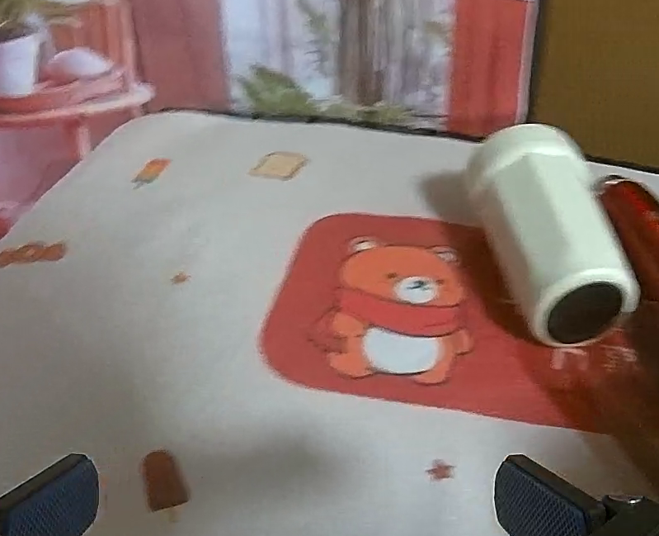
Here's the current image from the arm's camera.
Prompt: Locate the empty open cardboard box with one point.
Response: The camera can't see the empty open cardboard box from here.

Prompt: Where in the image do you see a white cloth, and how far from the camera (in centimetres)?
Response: (223,383), 33.5 cm

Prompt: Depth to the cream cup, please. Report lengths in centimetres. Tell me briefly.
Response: I'd estimate 32.9 cm.

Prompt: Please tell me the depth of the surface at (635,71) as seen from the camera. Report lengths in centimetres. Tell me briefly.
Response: 59.6 cm or so.

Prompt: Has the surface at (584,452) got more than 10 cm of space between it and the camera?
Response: yes

